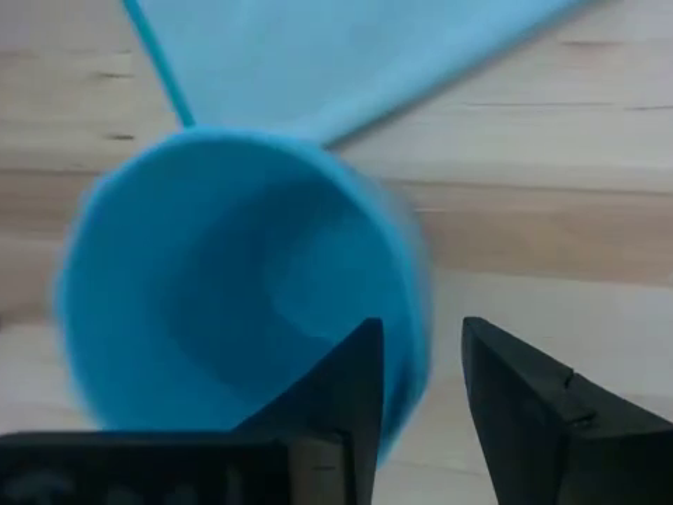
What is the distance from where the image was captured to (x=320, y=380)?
0.07 meters

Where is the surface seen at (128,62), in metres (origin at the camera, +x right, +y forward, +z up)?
(-0.090, 0.206, 0.083)

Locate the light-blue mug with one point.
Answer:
(230, 274)

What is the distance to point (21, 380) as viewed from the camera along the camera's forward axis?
0.838 feet

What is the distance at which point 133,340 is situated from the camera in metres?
0.13

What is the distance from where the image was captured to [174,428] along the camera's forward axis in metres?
0.12

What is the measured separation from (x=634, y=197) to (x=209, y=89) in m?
0.17

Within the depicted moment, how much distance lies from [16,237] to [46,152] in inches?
1.89

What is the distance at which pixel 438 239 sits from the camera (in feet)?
0.59

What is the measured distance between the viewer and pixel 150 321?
132mm

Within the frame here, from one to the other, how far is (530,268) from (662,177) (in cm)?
5.6

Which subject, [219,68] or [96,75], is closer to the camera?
[219,68]

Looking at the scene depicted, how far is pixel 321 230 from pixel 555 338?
101 mm

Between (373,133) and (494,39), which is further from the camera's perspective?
(373,133)

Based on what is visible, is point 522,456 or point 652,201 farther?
point 652,201

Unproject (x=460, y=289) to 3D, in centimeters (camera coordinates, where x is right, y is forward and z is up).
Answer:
(5.0, 18.0, -1.5)

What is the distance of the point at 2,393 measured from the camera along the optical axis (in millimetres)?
261

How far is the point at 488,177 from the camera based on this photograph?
170 millimetres
